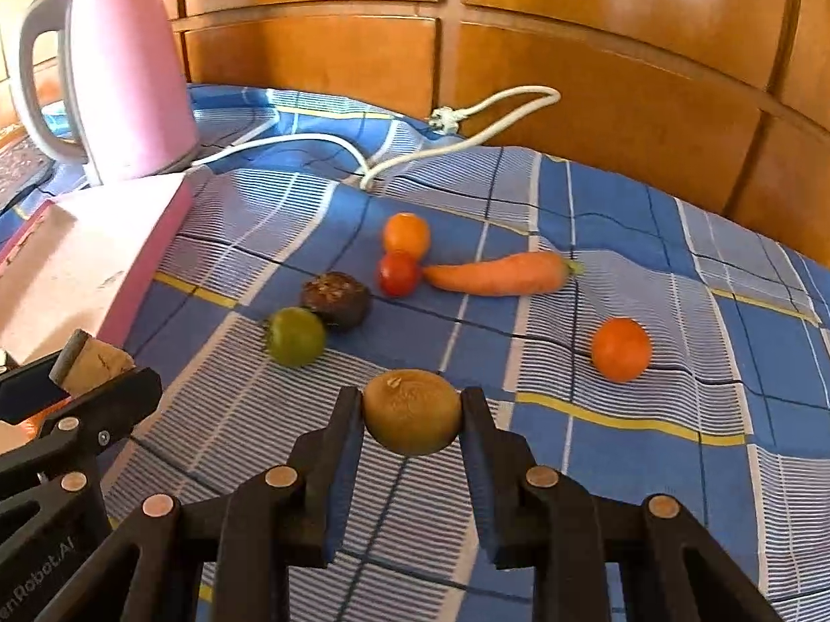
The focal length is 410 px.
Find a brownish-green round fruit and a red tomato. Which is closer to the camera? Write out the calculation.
Brownish-green round fruit: pixel (412, 411), depth ≈ 10.6 cm
Red tomato: pixel (398, 272), depth ≈ 26.1 cm
Compare the depths: 10.6 < 26.1
Closer: brownish-green round fruit
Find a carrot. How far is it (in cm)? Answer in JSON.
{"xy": [525, 272], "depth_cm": 26.4}
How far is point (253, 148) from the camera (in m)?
0.409
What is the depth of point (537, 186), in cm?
38.4
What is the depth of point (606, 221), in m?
0.340
